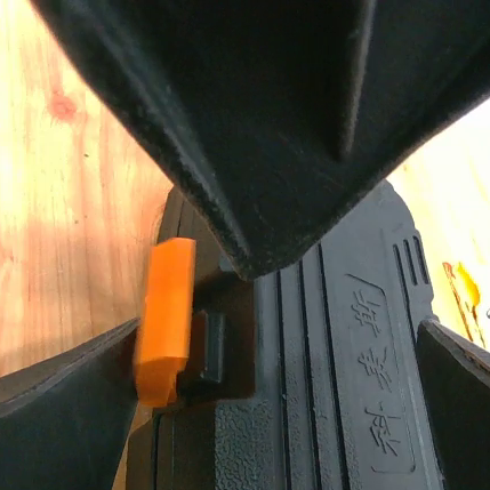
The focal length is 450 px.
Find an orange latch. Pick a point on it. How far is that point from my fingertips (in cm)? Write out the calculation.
Where the fingertips would meet: pixel (282, 329), depth ≈ 14.9 cm
Orange latch: pixel (163, 334), depth ≈ 11.6 cm
Ahead = object depth - fingertip depth = 11.6 - 14.9 = -3.3 cm
Right of the fingertips ≈ -3.0 cm
Down from the fingertips ≈ -0.3 cm
Straight-line distance = sqrt(ahead^2 + right^2 + down^2) = sqrt((-3.3)^2 + (-3.0)^2 + (-0.3)^2) = 4.5 cm
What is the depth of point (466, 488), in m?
0.106
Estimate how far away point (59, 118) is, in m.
0.202
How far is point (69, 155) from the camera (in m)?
0.197
